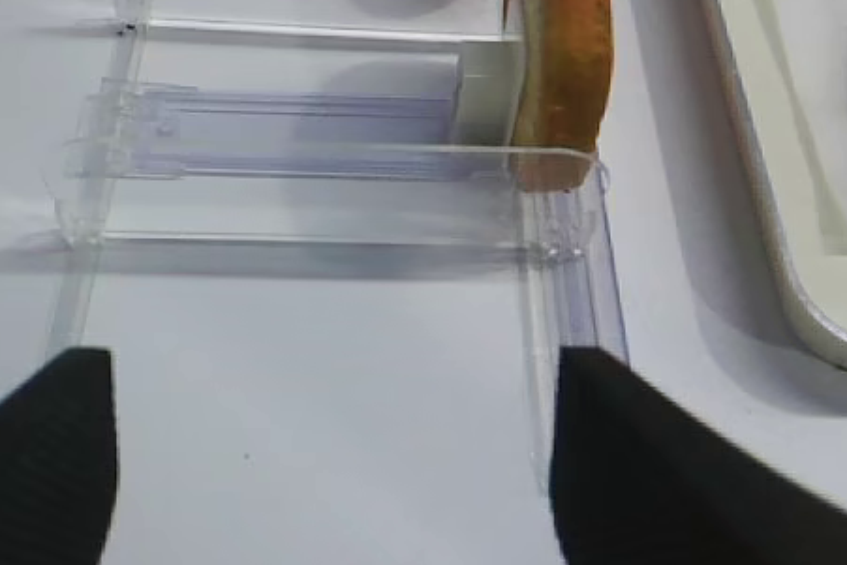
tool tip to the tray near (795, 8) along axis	277 mm
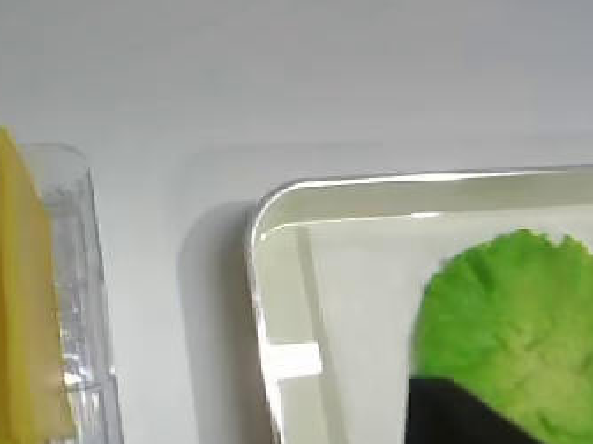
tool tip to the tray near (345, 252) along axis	214 mm
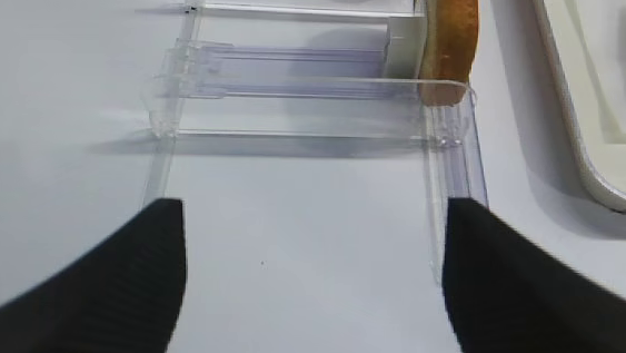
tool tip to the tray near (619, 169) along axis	159 mm
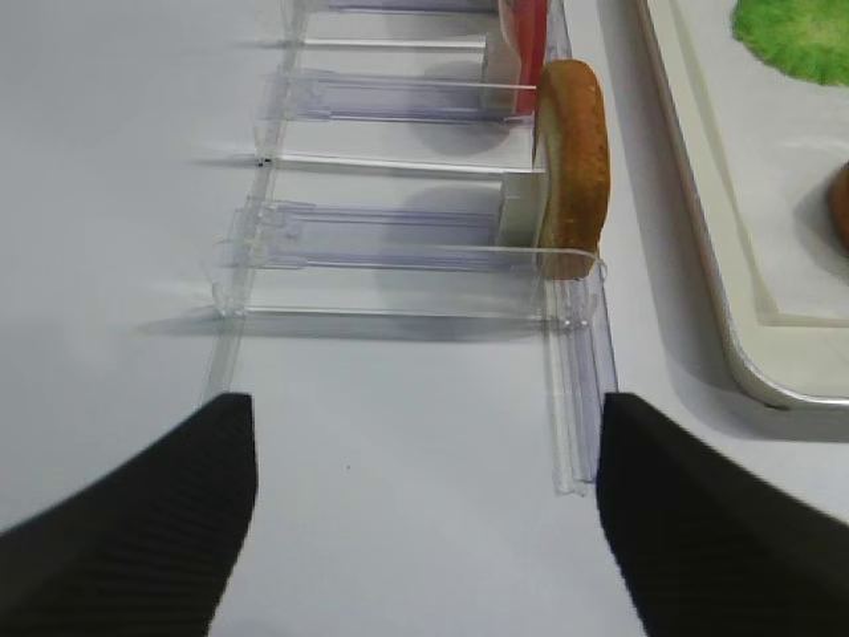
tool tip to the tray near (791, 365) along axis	156 mm
